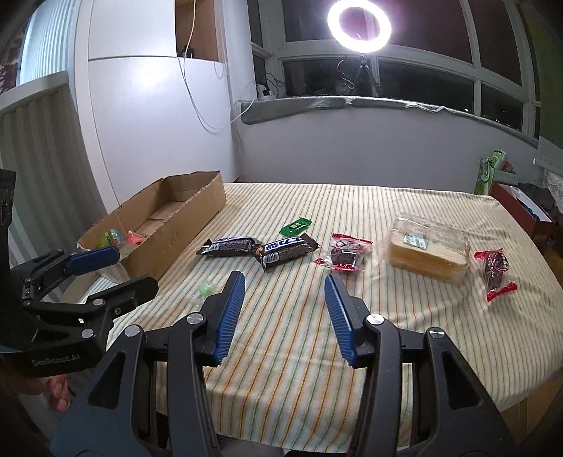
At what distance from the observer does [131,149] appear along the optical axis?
1.231 feet

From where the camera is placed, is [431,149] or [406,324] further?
[431,149]

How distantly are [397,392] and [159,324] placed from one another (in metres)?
0.215

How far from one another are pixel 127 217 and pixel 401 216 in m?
0.444

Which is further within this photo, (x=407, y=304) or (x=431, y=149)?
(x=431, y=149)

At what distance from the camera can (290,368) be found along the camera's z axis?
140 millimetres

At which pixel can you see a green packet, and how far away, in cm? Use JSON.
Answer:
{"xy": [295, 226], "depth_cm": 30.5}

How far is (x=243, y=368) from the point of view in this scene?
0.142 metres

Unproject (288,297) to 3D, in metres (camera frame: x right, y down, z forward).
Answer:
(0.006, 0.073, 0.203)

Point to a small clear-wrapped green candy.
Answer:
(204, 289)

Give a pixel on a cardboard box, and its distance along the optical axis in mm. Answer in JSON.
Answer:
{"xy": [183, 225], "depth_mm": 270}

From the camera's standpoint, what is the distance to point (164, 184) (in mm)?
413

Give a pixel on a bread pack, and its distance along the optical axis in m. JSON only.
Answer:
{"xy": [427, 248], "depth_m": 0.198}

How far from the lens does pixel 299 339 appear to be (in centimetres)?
16.2

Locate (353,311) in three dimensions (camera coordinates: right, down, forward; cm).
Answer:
(3.0, 3.7, 8.3)

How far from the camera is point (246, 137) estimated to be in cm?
82.4

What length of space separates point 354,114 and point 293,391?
0.795 m

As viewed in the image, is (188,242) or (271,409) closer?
(271,409)

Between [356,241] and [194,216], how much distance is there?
0.221 m

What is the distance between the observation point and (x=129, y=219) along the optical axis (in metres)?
0.329

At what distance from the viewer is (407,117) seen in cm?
62.7
